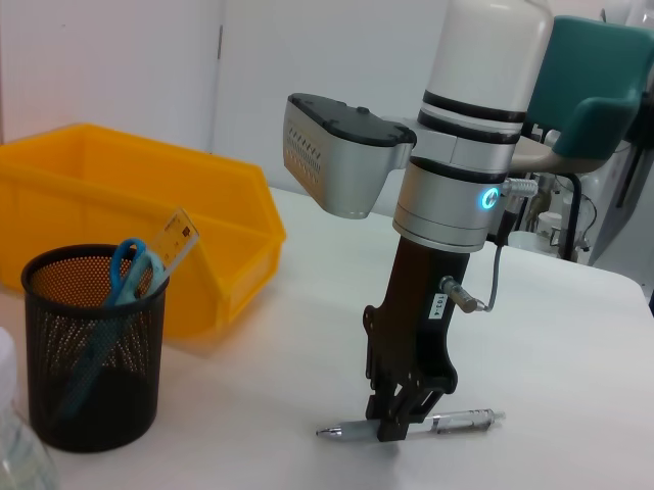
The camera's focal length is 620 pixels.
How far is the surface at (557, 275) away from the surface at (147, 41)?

Around 0.543 meters

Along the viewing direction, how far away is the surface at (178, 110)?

Around 0.790 meters

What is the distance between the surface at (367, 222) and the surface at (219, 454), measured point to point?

Around 0.471 meters

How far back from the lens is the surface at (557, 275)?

Around 0.753 meters

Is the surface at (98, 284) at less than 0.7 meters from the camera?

Yep

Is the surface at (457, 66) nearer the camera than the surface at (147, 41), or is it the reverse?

The surface at (457, 66)

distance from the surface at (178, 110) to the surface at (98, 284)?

Around 0.428 meters

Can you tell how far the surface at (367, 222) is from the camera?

Around 0.819 meters

